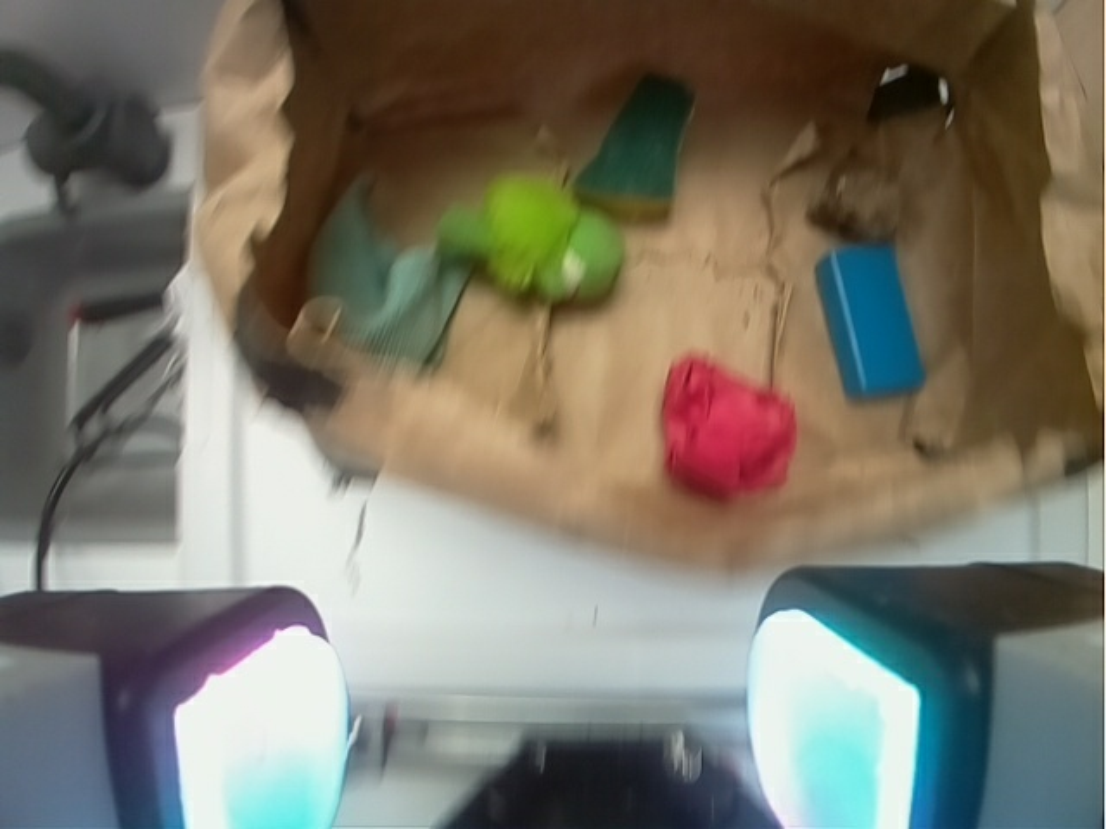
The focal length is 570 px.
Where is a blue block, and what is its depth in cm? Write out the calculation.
Pixel: (866, 320)
Edges: (850, 245), (887, 396)
Size in the image = √((887 − 850)² + (396 − 245)²) = 155 px
Actual size ≈ 6.4 cm
Depth = focal length × actual size / size in the image = 570 × 6.4 / 155 = 23.5 cm
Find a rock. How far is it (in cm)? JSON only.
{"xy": [856, 197], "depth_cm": 21.8}
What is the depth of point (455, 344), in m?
0.251
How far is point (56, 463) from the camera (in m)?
0.262
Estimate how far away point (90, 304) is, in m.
0.272
